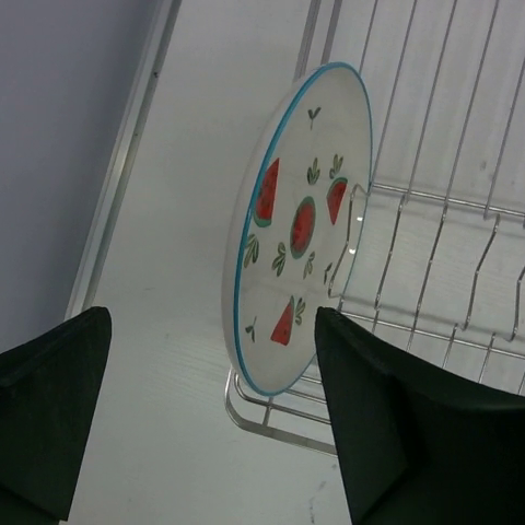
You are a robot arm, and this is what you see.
Operator: How far ahead along the tool axis is the plate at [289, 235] from the TCP?
Robot: 9.6 cm
Operator: from the fingertips, is the dish rack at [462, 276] under 40 cm away
(yes/no)
Robot: yes
Operator: Estimate how far the plate sits to the left or right of the gripper tips.
Robot: right: 4.3 cm
